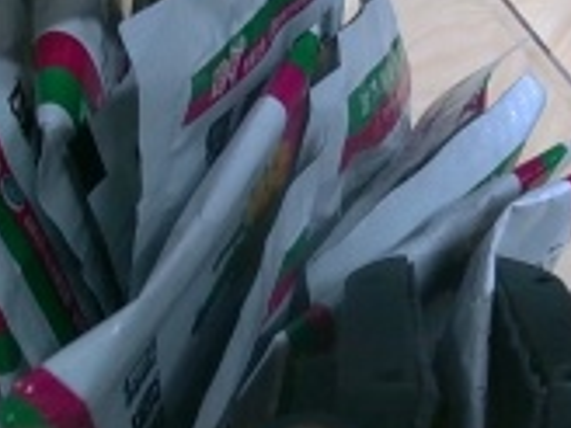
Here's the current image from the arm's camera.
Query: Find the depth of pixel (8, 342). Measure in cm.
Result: Depth: 11.5 centimetres.
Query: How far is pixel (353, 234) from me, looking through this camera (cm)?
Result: 9.6 centimetres, roughly.
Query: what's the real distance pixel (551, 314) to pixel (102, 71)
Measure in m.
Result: Best guess: 0.063 metres.
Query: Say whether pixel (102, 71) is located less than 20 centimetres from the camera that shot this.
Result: yes
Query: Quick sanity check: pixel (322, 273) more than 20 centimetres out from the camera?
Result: no
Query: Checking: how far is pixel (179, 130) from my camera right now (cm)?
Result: Around 9.2 centimetres.
